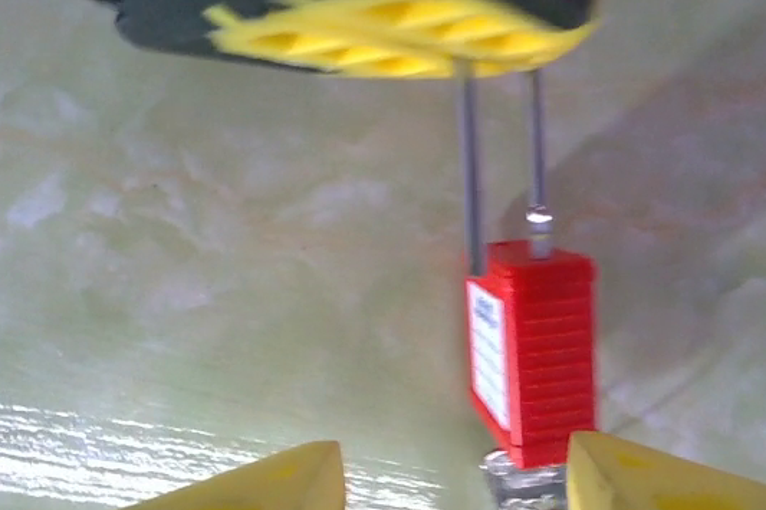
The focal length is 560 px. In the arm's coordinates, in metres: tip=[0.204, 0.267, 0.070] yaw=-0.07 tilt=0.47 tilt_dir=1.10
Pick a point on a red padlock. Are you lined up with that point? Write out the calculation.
Red padlock: at (542, 345)
Where the gripper would land: (410, 379)
Error right in the picture ≈ 0.024 m
Error up in the picture ≈ 0.015 m
Picture right, in the arm's axes = (cos(yaw), sin(yaw)) = (cos(-0.07), sin(-0.07)) = (0.998, -0.070)
Picture up, in the arm's axes = (-sin(yaw), cos(yaw)) = (0.070, 0.998)
Move = error right * picture right + error up * picture up = 0.024 * (0.998, -0.070) + 0.015 * (0.070, 0.998) = (0.025, 0.013) m
Target = tip + move = (0.204, 0.267) + (0.025, 0.013) = (0.229, 0.280) m
Distance to move = sqrt(0.025^2 + 0.013^2) = 0.028 m
Lined up (within 0.02 m)? 0.028 >= 0.02, so no
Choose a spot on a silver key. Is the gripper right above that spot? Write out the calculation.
Silver key: at (528, 492)
Where the gripper would land: (410, 379)
Error right in the picture ≈ 0.032 m
Error up in the picture ≈ -0.034 m
Picture right, in the arm's axes = (cos(yaw), sin(yaw)) = (cos(-0.07), sin(-0.07)) = (0.998, -0.070)
Picture up, in the arm's axes = (-sin(yaw), cos(yaw)) = (0.070, 0.998)
Move = error right * picture right + error up * picture up = 0.032 * (0.998, -0.070) + (-0.034) * (0.070, 0.998) = (0.030, -0.036) m
Target = tip + move = (0.204, 0.267) + (0.030, -0.036) = (0.234, 0.231) m
Distance to move = sqrt(0.030^2 + (-0.036)^2) = 0.047 m
Lined up (within 0.02 m)? 0.047 >= 0.02, so no
